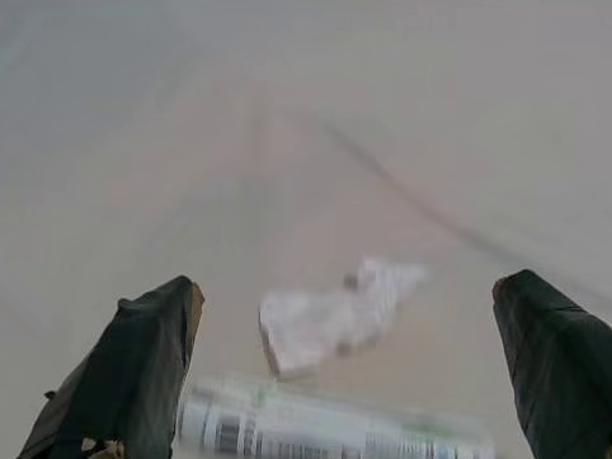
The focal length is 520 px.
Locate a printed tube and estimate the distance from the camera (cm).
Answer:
(333, 438), 22.4 cm

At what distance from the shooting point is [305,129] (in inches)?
16.83

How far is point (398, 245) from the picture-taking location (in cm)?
33.0

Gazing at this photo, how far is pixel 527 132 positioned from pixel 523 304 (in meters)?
0.404

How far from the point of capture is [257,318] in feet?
0.916

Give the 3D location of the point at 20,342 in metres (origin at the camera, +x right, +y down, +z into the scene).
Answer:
(-0.151, 0.060, 0.264)

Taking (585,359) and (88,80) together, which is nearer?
(585,359)

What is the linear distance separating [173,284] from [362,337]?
18.7cm

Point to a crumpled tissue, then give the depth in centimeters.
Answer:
[337,318], 27.9 centimeters

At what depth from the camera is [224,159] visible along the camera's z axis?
15.41 inches

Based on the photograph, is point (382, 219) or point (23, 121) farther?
point (23, 121)

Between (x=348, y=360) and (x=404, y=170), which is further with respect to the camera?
(x=404, y=170)

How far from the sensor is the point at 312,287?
29.8 centimetres

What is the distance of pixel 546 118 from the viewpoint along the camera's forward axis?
47.2cm

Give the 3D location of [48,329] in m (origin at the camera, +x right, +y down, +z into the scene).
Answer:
(-0.139, 0.054, 0.271)

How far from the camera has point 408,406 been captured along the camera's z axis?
246 mm

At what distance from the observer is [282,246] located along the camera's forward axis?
12.72 inches

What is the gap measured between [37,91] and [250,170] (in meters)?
0.227

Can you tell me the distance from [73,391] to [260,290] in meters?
0.228
